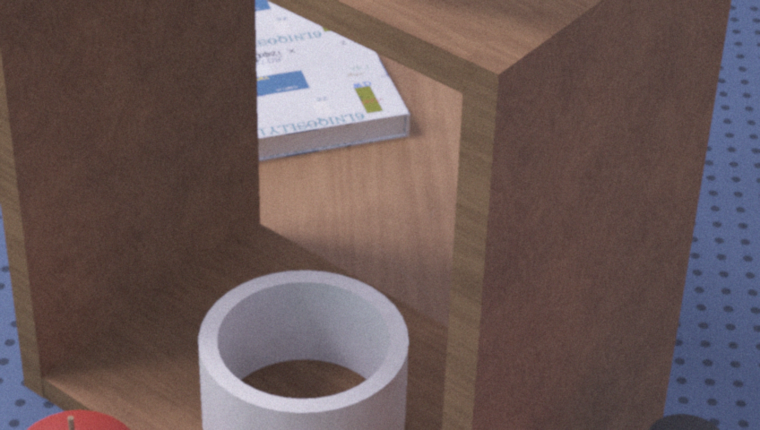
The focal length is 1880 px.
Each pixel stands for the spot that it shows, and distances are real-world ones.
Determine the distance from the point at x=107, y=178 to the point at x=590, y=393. 24.4cm
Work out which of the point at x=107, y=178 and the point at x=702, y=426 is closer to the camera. the point at x=702, y=426
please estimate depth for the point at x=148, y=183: 87.4cm
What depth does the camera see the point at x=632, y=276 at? 73.8cm
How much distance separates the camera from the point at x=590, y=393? 75.5cm
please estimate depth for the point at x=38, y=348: 86.0cm
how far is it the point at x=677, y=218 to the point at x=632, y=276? 3.2cm
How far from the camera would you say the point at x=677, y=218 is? 75.0cm
